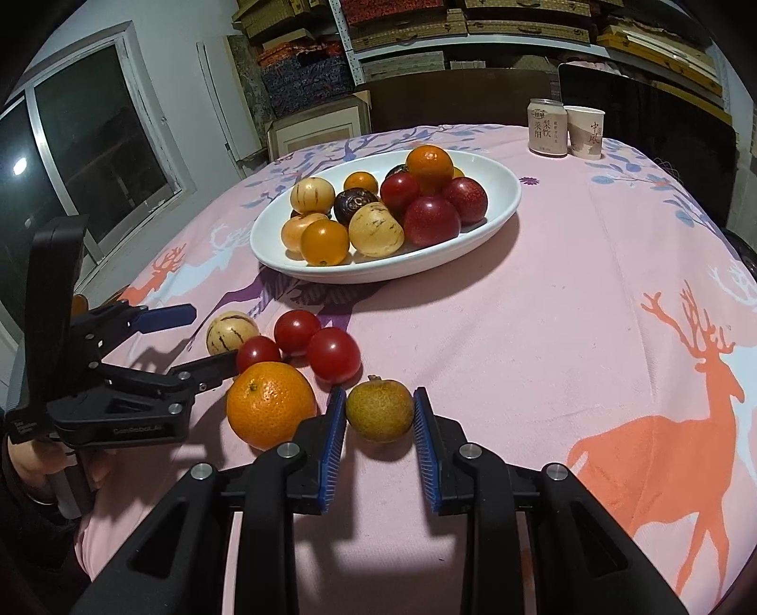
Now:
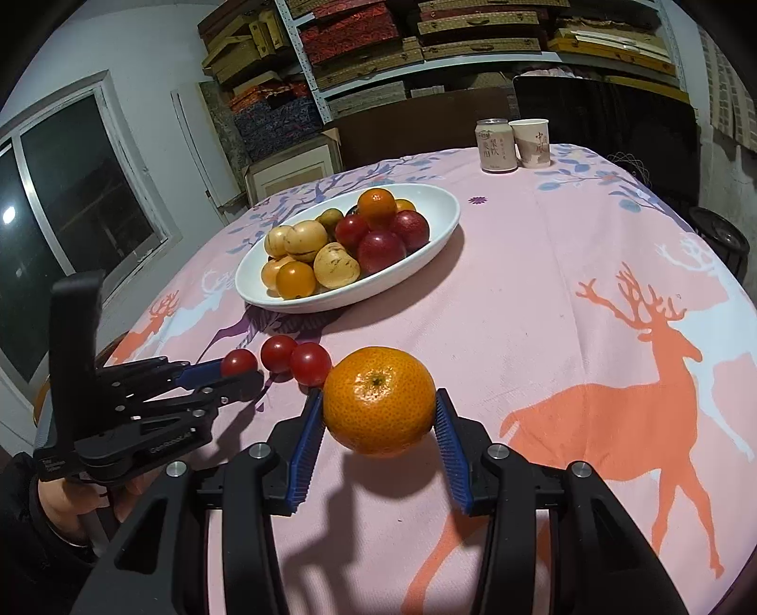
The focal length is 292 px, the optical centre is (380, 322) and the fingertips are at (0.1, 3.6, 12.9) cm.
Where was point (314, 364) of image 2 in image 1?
[339, 355]
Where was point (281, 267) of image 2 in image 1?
[308, 226]
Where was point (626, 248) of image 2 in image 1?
[683, 264]
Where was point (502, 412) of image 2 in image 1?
[567, 437]
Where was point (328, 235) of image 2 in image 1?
[366, 194]
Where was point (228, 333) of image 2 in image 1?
[237, 297]
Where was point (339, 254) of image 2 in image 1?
[383, 215]
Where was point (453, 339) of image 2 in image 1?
[512, 339]
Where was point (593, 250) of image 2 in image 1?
[651, 258]
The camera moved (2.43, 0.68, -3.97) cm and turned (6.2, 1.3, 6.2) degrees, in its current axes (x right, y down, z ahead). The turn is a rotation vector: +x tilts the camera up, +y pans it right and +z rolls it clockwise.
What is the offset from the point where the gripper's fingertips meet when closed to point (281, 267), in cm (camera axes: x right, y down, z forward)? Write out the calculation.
Same point in image 1: (308, 226)
Lens distortion: too large to triangulate
Depth ~ 25.4 cm
Right of the camera ~ -9.1 cm
Down from the camera ~ -5.0 cm
Offset = (right, down, depth) - fingertips = (-9.1, -5.0, 25.4) - (0.1, 3.6, 12.9) = (-9.2, -8.6, 12.5) cm
Is that point where the fingertips would close? no
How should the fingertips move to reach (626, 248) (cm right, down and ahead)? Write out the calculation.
Same point in image 1: (683, 264)
Lens distortion: too large to triangulate
Depth ~ 19.1 cm
Right of the camera ~ 22.7 cm
Down from the camera ~ -6.9 cm
Offset = (right, down, depth) - fingertips = (22.7, -6.9, 19.1) - (0.1, 3.6, 12.9) = (22.6, -10.5, 6.2) cm
Is that point where the fingertips would close? no
